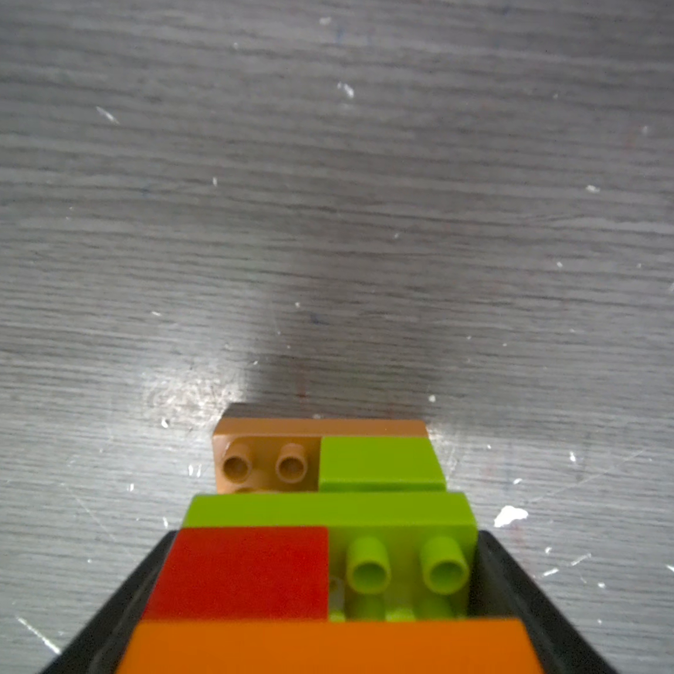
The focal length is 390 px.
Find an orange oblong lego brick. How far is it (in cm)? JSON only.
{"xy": [487, 643], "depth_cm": 6.1}
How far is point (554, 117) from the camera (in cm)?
9.8
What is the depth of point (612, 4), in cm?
9.2
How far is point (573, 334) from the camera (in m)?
0.113
